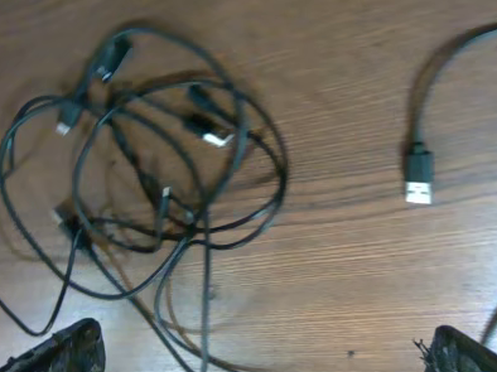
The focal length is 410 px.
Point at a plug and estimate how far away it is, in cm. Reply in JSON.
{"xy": [420, 156], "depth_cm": 22.7}
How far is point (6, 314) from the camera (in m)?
0.38
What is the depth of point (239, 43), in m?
0.24
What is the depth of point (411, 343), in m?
0.27
